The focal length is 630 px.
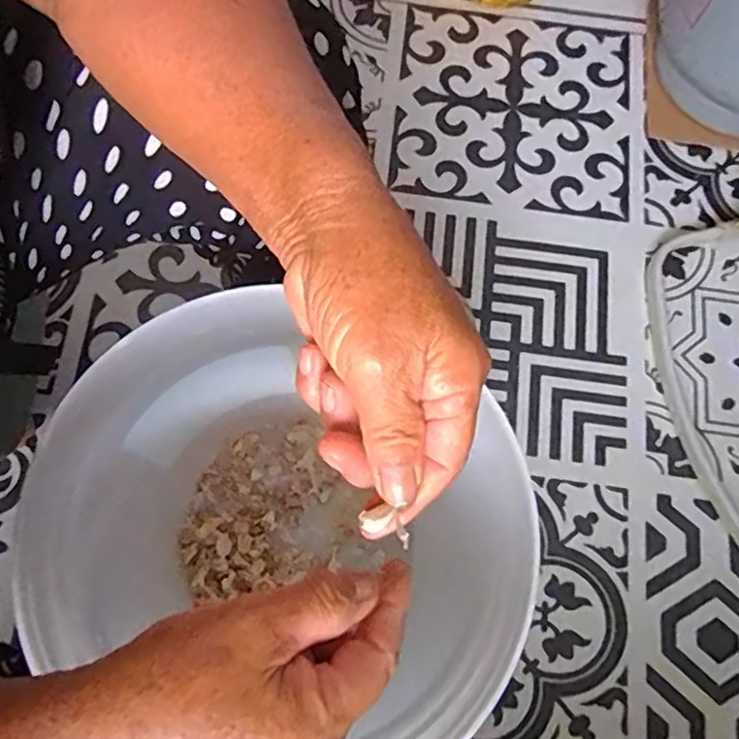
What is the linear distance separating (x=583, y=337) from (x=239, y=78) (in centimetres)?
64.0

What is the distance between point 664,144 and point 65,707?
94.5 centimetres

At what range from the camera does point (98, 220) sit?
0.41 m

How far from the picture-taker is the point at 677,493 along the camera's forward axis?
0.76 metres

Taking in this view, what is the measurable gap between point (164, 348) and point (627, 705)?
62.4 centimetres

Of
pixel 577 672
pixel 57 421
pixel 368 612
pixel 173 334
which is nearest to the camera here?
pixel 368 612

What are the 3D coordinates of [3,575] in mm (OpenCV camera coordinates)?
(-398, 223, 670)

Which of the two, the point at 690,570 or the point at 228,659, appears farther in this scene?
the point at 690,570

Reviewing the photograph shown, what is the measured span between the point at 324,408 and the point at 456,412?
0.183ft

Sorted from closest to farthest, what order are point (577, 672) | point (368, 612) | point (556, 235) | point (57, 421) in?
1. point (368, 612)
2. point (57, 421)
3. point (577, 672)
4. point (556, 235)

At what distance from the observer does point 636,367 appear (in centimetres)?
79.7

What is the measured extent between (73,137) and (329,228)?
22.0 cm

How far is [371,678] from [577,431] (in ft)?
1.96

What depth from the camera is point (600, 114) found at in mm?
894

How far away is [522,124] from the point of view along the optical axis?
87.9 centimetres

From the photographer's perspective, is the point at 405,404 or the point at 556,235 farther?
the point at 556,235

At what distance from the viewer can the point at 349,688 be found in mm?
227

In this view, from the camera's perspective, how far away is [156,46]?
261mm

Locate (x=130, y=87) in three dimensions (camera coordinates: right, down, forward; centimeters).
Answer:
(-10.8, -12.7, 27.9)

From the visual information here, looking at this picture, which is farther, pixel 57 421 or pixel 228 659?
pixel 57 421

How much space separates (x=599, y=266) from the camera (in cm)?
83.2

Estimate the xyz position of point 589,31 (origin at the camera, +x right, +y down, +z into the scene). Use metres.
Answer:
(0.315, -0.489, 0.927)

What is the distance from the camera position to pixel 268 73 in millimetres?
251
